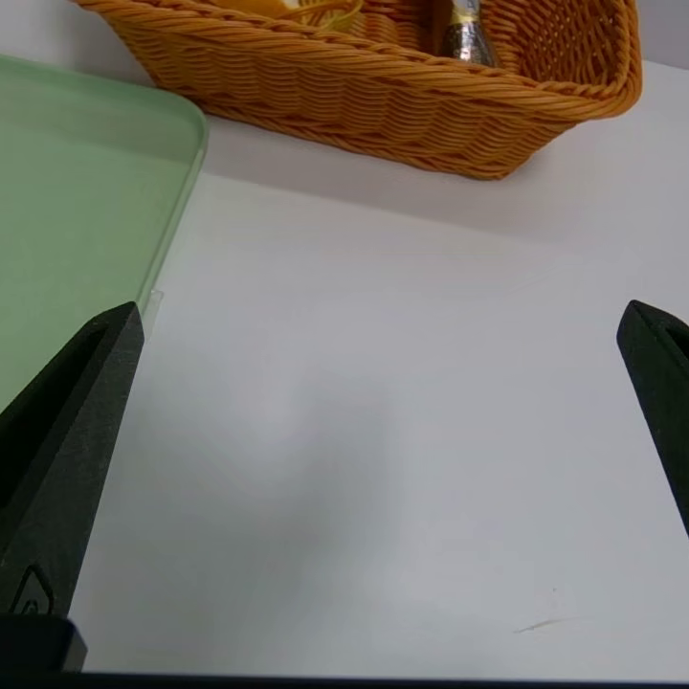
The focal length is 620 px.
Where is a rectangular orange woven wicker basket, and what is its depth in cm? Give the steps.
Location: (351, 92)
Edges: (166, 89), (640, 89)
Span in the image = 640 - 166 = 474 px
True span ≈ 25.4 cm
Depth = focal length * true span / span in the image = 620 * 25.4 / 474 = 33.2 cm
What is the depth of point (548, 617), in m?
0.258
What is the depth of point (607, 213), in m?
0.379
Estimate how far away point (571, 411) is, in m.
0.307
